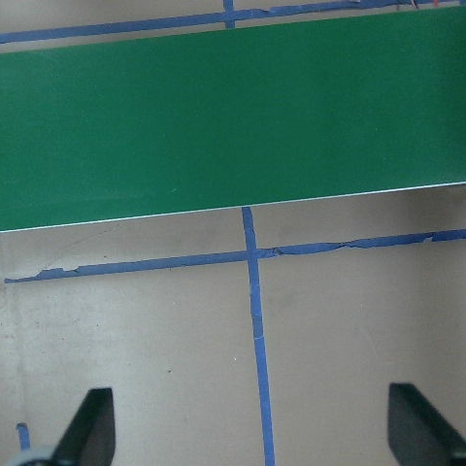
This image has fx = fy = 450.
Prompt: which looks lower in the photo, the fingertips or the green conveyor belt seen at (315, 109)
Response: The fingertips.

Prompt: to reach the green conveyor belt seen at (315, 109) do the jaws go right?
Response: Yes.

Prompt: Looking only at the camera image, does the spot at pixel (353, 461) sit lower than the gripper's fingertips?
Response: Yes.

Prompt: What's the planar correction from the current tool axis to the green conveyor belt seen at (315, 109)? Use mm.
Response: Right 72 millimetres and up 137 millimetres.

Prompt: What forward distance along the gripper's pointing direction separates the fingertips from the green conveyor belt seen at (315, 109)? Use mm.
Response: 238 millimetres.

